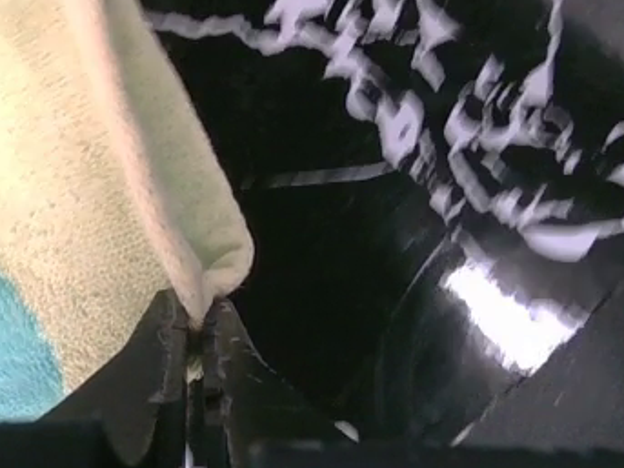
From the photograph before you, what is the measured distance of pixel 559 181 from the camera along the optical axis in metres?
0.148

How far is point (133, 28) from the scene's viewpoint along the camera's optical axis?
14.5 centimetres

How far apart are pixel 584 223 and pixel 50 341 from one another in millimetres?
115

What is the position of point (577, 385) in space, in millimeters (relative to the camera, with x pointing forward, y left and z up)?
(153, -53, -31)

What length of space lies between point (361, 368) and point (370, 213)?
33 mm

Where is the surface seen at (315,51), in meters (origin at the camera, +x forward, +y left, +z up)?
(0.147, 0.000, 0.037)

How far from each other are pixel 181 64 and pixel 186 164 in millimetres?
21

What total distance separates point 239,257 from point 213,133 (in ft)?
0.088

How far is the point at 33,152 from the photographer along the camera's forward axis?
148 mm

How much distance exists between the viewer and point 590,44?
0.145 metres

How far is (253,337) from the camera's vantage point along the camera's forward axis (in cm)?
15.3

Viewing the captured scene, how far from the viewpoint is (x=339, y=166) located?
0.490 feet

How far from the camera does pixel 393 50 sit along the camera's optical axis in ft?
0.481

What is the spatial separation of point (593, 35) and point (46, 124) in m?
0.112

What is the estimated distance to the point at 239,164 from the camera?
150 millimetres

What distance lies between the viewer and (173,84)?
146mm

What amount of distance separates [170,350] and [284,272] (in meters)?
0.049

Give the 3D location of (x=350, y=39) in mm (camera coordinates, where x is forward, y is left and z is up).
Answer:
(147, -7, 40)
